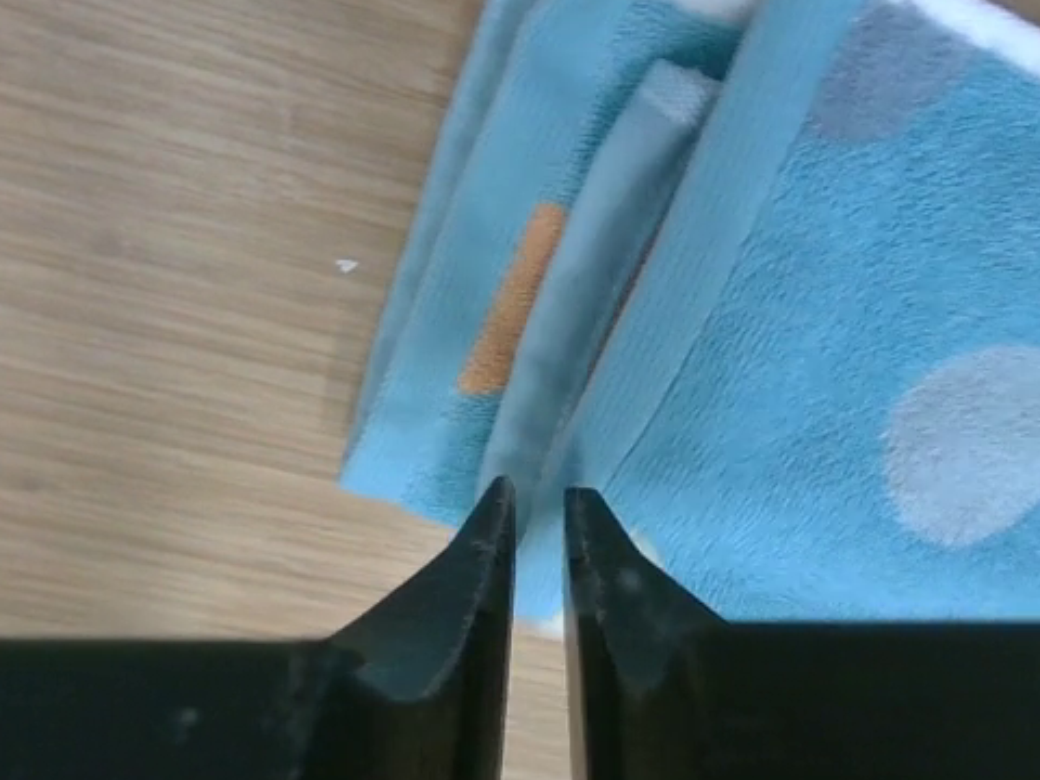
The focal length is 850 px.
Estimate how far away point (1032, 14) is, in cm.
14.6
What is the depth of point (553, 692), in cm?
24.5
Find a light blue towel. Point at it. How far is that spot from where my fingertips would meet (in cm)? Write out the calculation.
Where the fingertips would meet: pixel (544, 503), depth ≈ 14.9 cm
Light blue towel: pixel (640, 161), depth ≈ 14.7 cm
Ahead = object depth - fingertip depth = 14.7 - 14.9 = -0.2 cm
Right of the fingertips ≈ 1.7 cm
Down from the fingertips ≈ -5.9 cm
Total distance = √(ahead² + right² + down²) = √((-0.2)² + 1.7² + (-5.9)²) = 6.1 cm
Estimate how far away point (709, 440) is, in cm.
17.1
